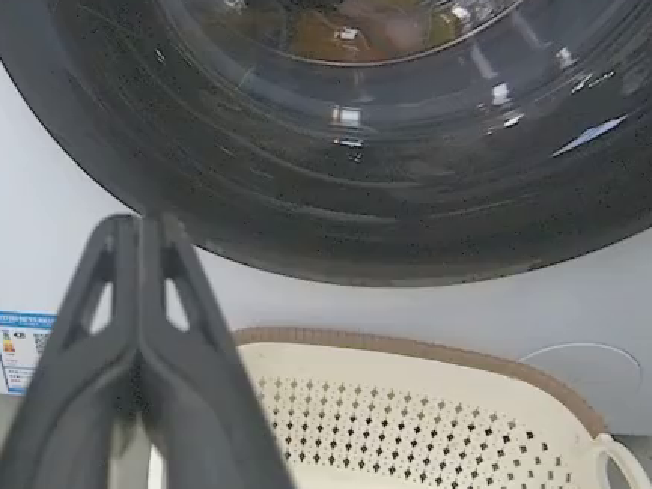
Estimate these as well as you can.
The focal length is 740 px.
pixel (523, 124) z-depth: 495 millimeters
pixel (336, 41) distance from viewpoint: 497 millimeters
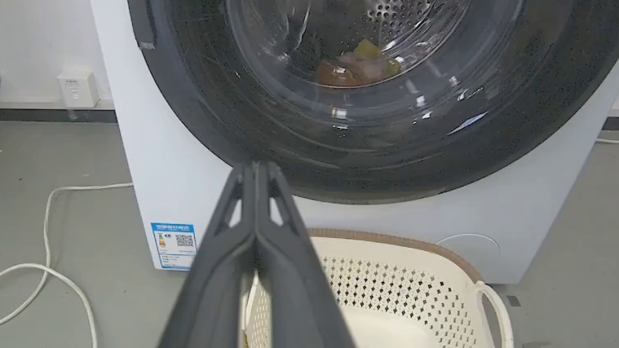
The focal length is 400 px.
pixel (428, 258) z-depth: 602 millimeters
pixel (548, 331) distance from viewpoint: 679 millimeters
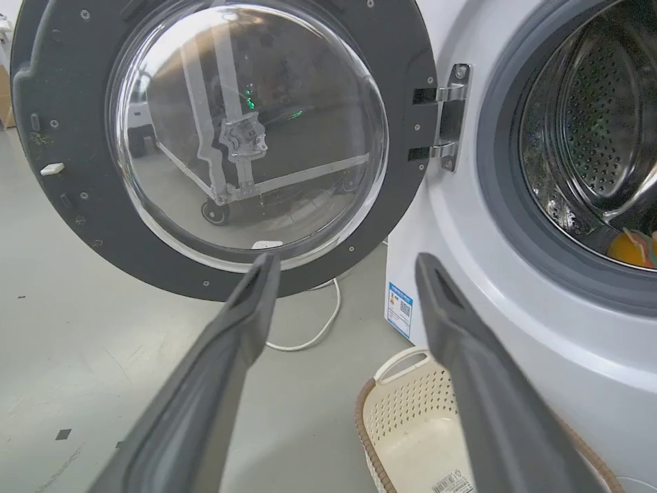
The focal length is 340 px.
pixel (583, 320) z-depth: 390 millimeters
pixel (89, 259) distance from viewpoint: 1094 millimeters
